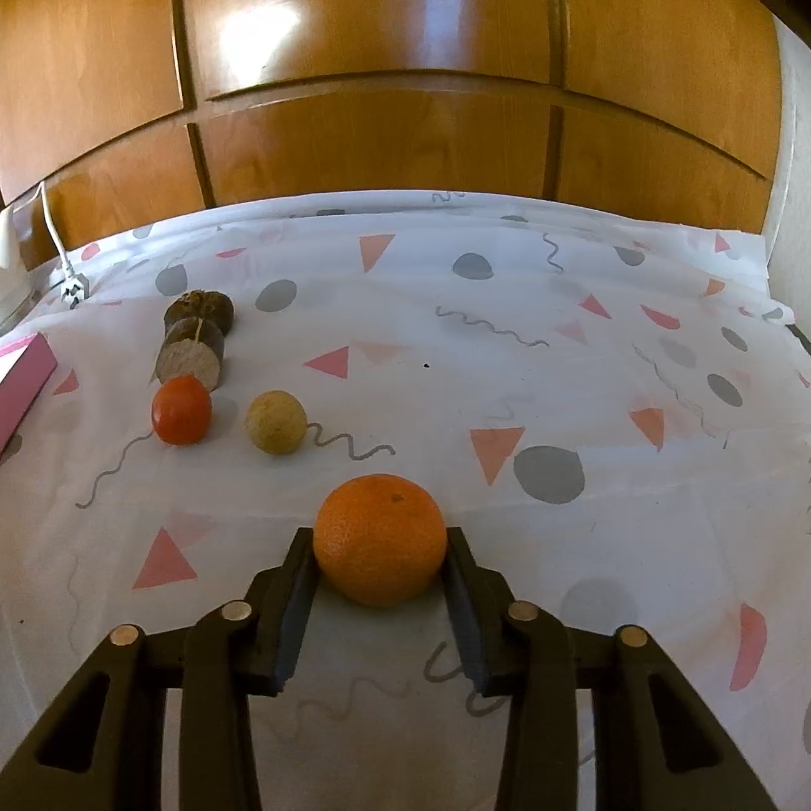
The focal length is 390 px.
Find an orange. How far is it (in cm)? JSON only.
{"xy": [379, 538], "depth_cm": 9.6}
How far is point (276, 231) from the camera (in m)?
0.318
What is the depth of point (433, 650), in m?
0.100
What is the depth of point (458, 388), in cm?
17.5
